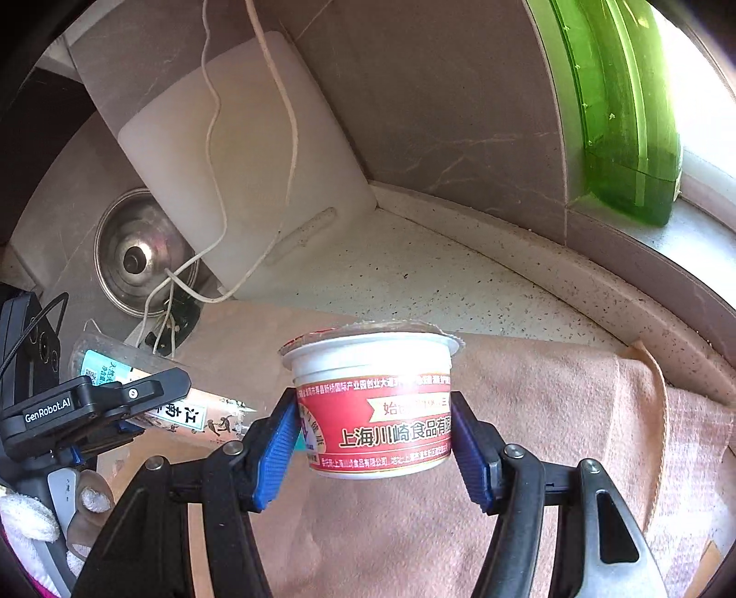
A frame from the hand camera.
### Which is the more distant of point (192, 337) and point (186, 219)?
point (192, 337)

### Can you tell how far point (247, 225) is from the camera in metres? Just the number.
0.369

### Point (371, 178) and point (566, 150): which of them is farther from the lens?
point (371, 178)

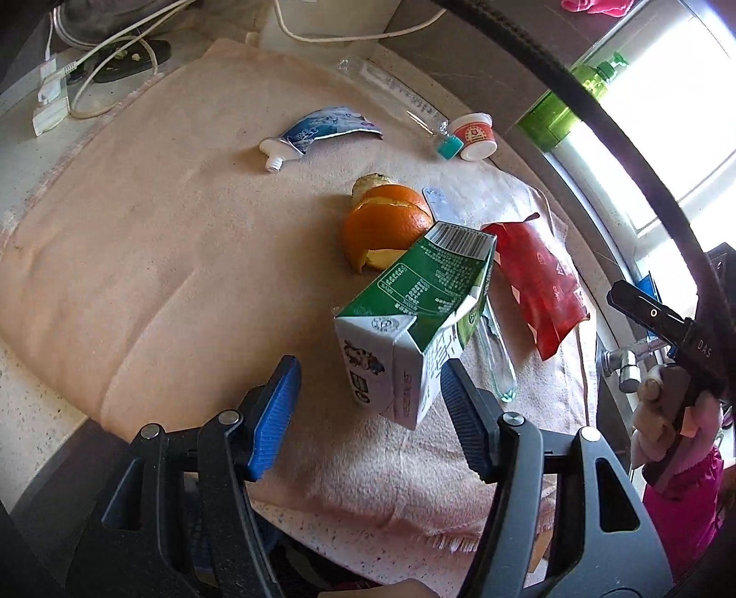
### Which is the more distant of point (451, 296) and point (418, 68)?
point (418, 68)

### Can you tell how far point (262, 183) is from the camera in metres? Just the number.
0.196

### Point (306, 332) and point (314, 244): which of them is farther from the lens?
point (314, 244)

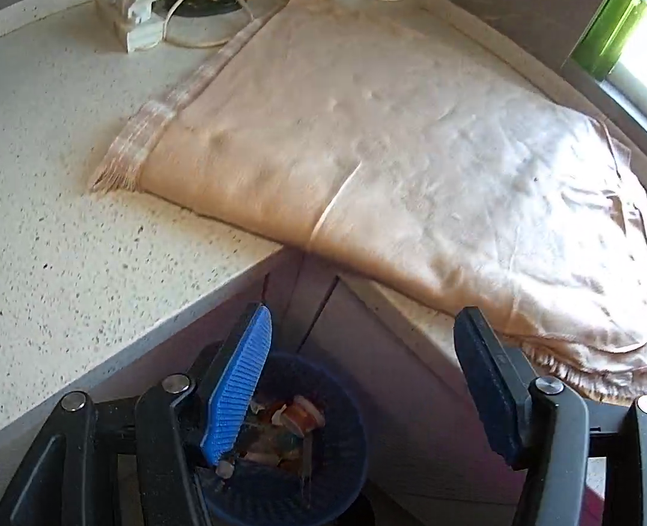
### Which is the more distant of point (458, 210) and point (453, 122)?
point (453, 122)

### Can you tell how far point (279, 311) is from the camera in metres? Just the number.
0.512

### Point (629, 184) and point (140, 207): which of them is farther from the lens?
point (629, 184)

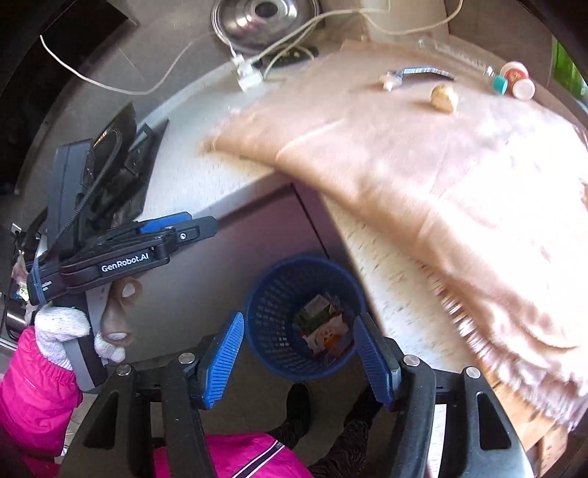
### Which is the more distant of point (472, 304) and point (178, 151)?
point (178, 151)

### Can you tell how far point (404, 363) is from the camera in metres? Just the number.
0.072

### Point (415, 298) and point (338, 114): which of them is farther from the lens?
point (338, 114)

